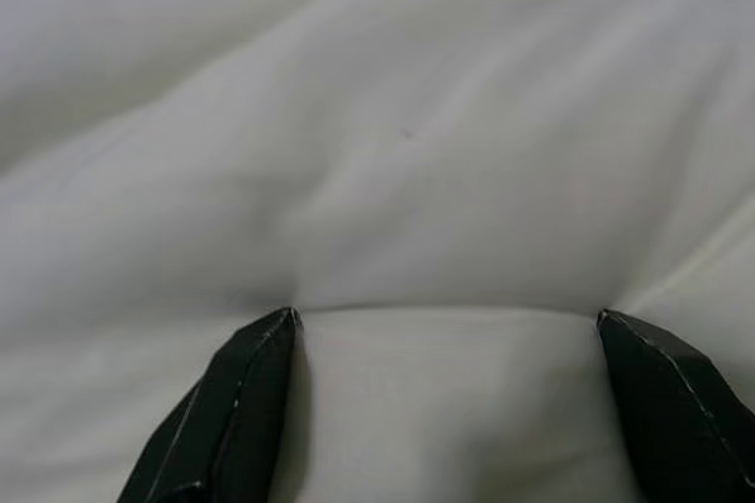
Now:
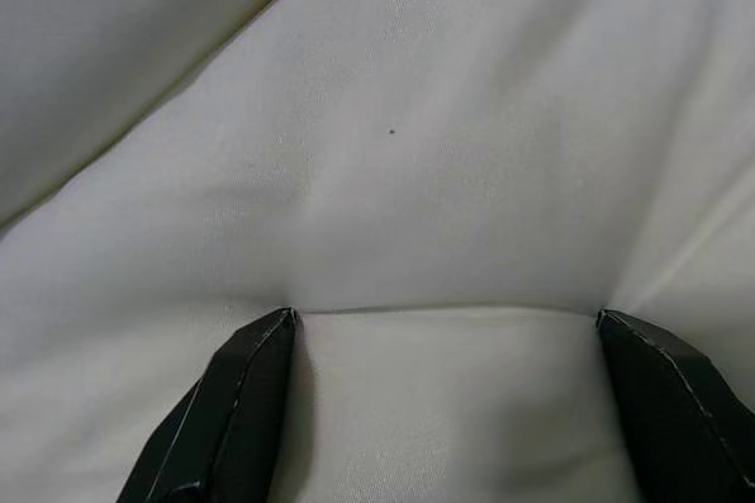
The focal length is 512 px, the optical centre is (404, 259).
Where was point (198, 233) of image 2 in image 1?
[206, 224]
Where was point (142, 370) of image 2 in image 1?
[138, 360]
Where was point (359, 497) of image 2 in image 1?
[357, 495]
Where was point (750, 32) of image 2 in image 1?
[751, 61]
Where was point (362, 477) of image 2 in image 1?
[362, 475]
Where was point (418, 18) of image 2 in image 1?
[437, 25]
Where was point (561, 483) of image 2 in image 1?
[559, 488]
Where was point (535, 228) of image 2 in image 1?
[541, 236]
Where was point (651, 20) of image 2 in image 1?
[660, 43]
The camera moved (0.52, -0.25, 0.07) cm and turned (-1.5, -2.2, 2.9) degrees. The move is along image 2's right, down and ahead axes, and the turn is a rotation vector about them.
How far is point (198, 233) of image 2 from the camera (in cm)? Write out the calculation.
Match in image 1: (206, 224)
Lens distortion: small
Without the rotation = (206, 224) rotated by (1.5, 2.2, -2.9) degrees = (226, 221)
Parallax in x = 226 - 198 = 28 px
Pixels from centre = 226 - 404 = -178 px
Depth = (focal length * move right - pixels from centre * move ahead) / parallax = (512 * 0.52 - (-178) * 0.07) / 28 = (266.24 - (-12.46)) / 28 = 278.7 / 28 = 10.0 cm
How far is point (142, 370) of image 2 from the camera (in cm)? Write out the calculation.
Match in image 1: (138, 360)
Lens distortion: small
Without the rotation = (138, 360) rotated by (1.5, 2.2, -2.9) degrees = (169, 357)
Parallax in x = 169 - 142 = 27 px
Pixels from centre = 169 - 404 = -235 px
Depth = (focal length * move right - pixels from centre * move ahead) / parallax = (512 * 0.52 - (-235) * 0.07) / 27 = (266.24 - (-16.45)) / 27 = 282.69 / 27 = 10.5 cm
